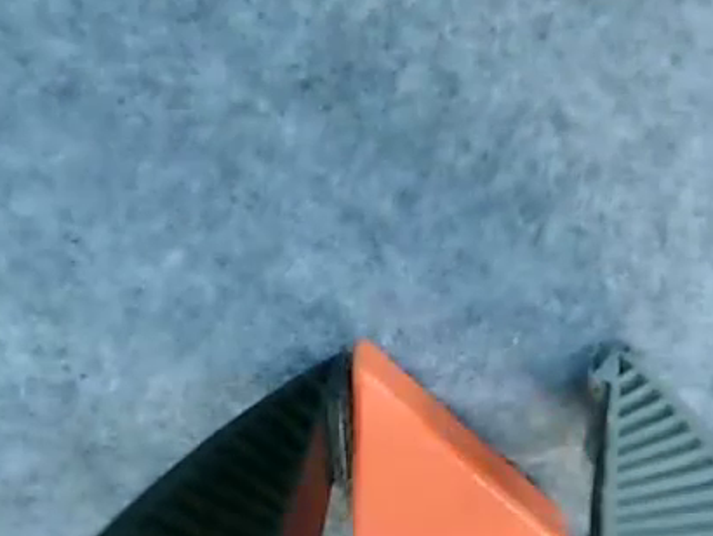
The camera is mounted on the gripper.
The actual distance between the point at (167, 73) and the point at (33, 46) is close to 0.7 inches.
From the viewpoint of this photo, the point at (228, 164) is 4.1 inches away.
The point at (701, 314) lies at a distance from the point at (520, 39) of about 1.9 inches.
In this image, the depth of the point at (520, 39) is roughly 3.8 inches.
The depth of the point at (440, 244) is 4.3 inches.
